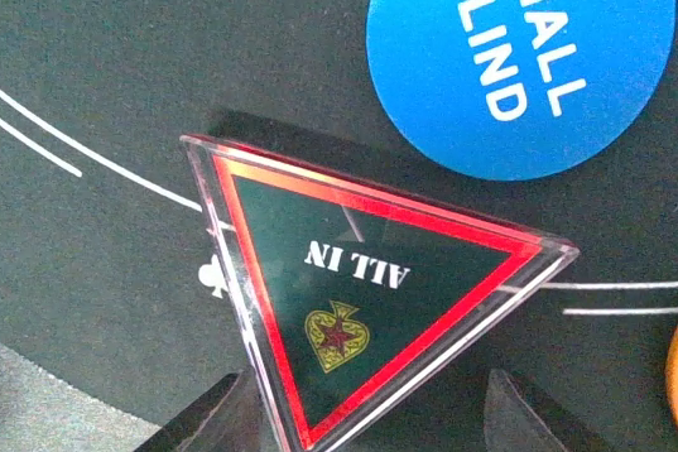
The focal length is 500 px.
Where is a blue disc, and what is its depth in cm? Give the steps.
Pixel: (523, 33)
Endpoints: (366, 50), (671, 50)
Span in the image = 671 − 366 = 305 px
Actual span ≈ 4.5 cm
Depth = focal length × actual span ÷ span in the image = 500 × 4.5 ÷ 305 = 7.4 cm
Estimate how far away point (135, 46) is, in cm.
9.3
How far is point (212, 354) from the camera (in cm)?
10.3
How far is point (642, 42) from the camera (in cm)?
7.2
